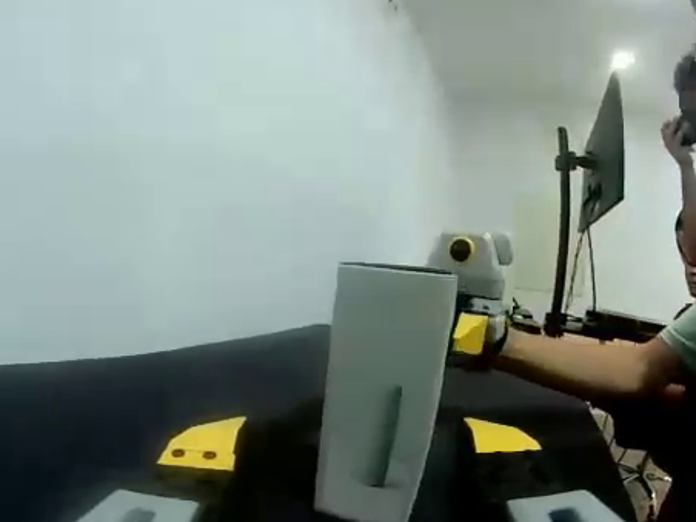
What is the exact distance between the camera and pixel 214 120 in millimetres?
575

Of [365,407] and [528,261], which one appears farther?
[528,261]

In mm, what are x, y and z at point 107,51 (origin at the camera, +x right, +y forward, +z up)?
(-387, 340, 348)

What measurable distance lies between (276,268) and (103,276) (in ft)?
1.393

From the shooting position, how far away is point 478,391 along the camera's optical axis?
0.468 meters

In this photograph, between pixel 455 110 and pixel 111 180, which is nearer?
pixel 111 180

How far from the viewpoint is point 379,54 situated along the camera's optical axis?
3.929 ft

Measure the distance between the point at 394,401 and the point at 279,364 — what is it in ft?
1.374

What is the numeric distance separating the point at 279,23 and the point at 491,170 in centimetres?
211.3

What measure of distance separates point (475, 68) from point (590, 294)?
73.45 inches

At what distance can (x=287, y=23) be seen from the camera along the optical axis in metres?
0.707

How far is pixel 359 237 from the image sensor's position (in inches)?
44.86

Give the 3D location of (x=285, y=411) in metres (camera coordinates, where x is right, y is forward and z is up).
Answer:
(-0.075, 0.357, -0.179)

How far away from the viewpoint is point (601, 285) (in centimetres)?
189.7

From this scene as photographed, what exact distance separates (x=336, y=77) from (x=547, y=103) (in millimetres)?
2131

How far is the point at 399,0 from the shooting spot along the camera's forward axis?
1387 millimetres

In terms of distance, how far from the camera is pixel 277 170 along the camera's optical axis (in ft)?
2.479

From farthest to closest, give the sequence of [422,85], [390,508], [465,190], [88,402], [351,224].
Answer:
[465,190], [422,85], [351,224], [88,402], [390,508]

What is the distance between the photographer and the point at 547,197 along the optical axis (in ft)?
7.001

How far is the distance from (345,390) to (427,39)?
229.3cm

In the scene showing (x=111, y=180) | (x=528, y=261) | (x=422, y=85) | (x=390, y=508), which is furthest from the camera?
(x=528, y=261)

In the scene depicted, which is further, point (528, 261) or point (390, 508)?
point (528, 261)

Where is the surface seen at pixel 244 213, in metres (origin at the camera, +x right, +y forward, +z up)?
(-0.222, 0.674, 0.104)
